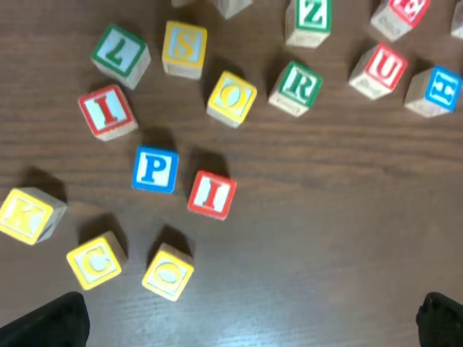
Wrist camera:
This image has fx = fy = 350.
[request] What lateral correction lines the TCP up with the red-bordered cube near [212, 192]?
[reply] 1.1 in left
[request] Tool tip moves 4.6 in along its heading. Still short of the red-bordered cube near [212, 192] afterwards?
[reply] Yep
